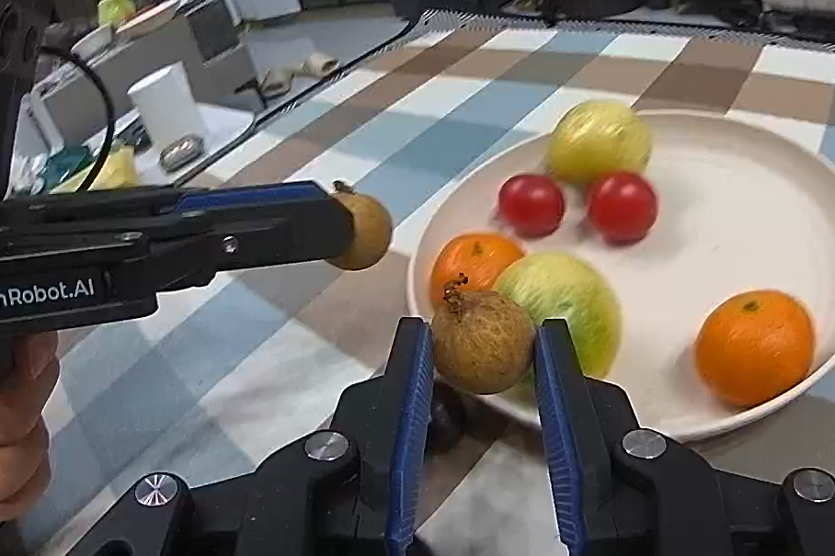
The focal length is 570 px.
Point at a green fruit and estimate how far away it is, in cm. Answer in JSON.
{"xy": [570, 301], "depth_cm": 18.6}
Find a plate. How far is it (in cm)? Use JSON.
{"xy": [759, 209], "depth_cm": 26.3}
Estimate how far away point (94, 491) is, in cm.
20.6
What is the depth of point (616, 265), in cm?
26.1
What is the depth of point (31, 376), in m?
0.13
